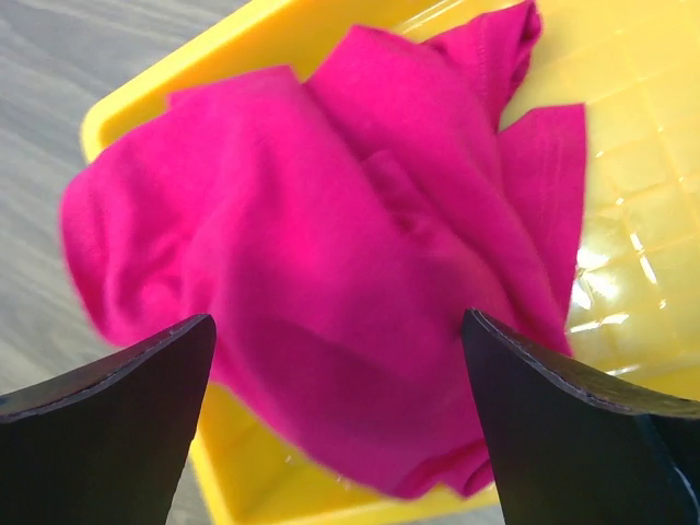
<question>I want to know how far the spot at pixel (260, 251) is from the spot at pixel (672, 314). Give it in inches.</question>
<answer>7.8 in</answer>
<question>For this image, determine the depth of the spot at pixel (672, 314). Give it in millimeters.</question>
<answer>The depth is 208 mm.</answer>
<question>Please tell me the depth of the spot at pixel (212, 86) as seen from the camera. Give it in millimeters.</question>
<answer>208 mm, roughly.</answer>
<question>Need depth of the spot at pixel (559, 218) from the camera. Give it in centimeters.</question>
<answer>The spot at pixel (559, 218) sits about 21.8 cm away.</answer>
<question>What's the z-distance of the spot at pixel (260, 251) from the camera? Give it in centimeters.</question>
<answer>Roughly 17.2 cm.</answer>
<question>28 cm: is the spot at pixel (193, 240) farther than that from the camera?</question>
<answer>No</answer>
